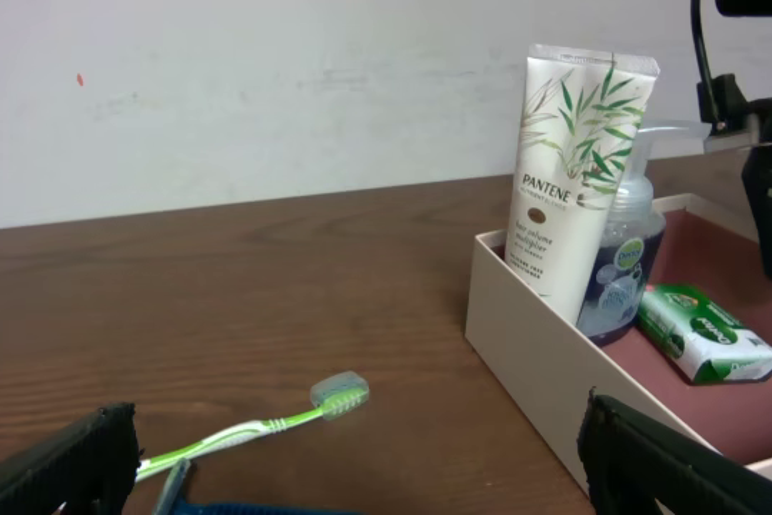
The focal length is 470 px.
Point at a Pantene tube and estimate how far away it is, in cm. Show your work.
Pixel: (589, 86)
Edge pixels: (518, 159), (615, 192)
Apparent span = sqrt((615 - 518)**2 + (192 - 159)**2) = 102 px
Actual span ~ 5.7 cm
Depth = focal length * actual span / apparent span = 470 * 5.7 / 102 = 26.3 cm
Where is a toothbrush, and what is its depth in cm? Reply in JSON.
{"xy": [340, 392], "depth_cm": 31.8}
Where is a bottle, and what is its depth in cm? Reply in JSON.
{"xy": [634, 231], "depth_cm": 30.2}
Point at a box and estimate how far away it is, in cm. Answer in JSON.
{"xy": [548, 364], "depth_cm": 26.7}
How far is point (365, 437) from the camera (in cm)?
29.7
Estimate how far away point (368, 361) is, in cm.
35.5
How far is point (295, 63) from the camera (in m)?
0.539
